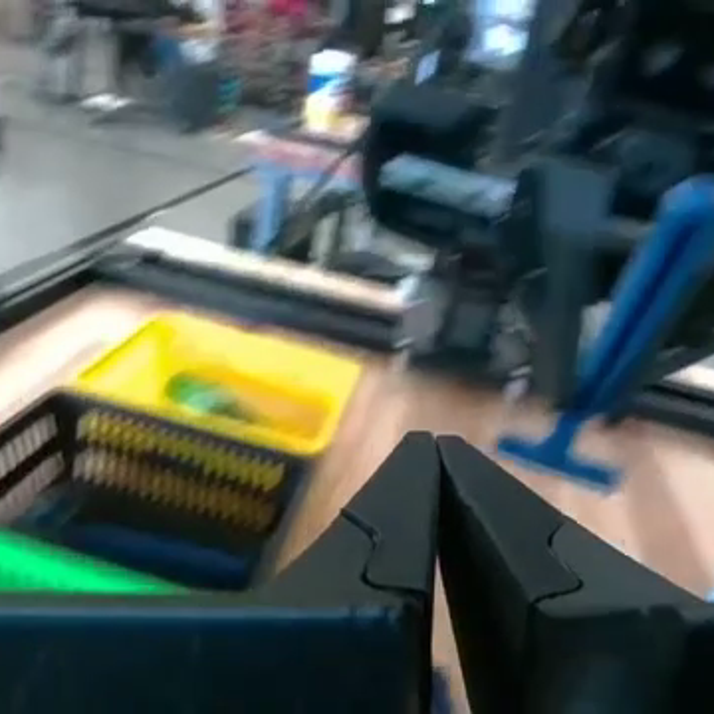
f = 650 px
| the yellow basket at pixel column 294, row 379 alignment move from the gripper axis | 69 mm left, 114 mm down |
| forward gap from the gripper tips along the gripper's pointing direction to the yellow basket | 335 mm |
